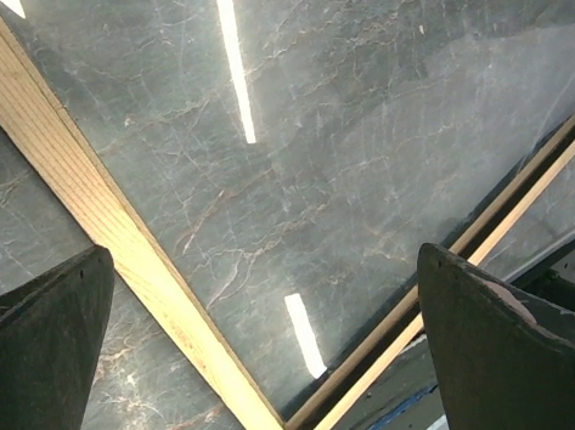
How far across, left or right, is the wooden rail at pixel <50, 141> from the jaws? Use centimetres. -> Left 7.2 centimetres.
Is the gripper going to be short of the wooden rail at pixel <50, 141> even after moving 2.4 centimetres in the direction it points? Reply YES or NO. -> YES.
